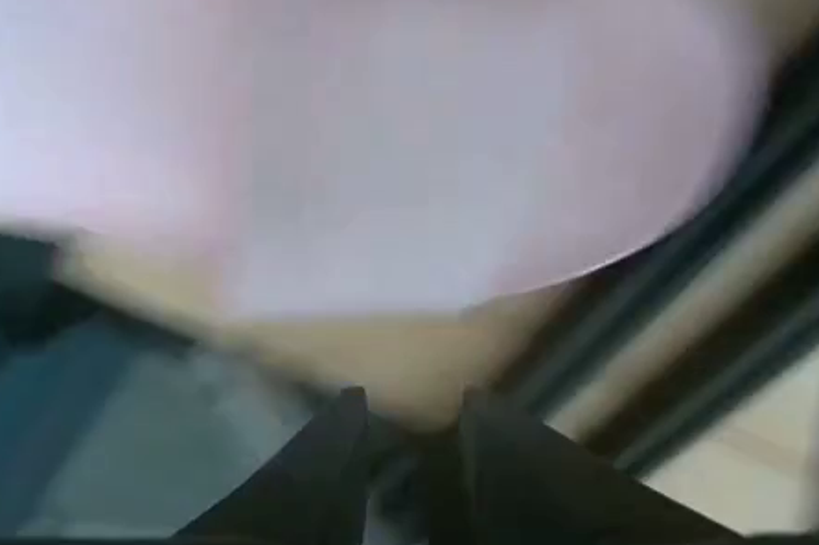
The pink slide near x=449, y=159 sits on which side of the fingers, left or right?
right

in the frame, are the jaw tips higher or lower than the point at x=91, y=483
Higher.

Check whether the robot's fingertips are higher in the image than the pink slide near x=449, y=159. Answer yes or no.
No.

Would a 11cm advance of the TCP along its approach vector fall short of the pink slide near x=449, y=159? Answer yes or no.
No.

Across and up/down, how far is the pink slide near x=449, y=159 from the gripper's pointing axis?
1.1cm right, then 3.7cm up.

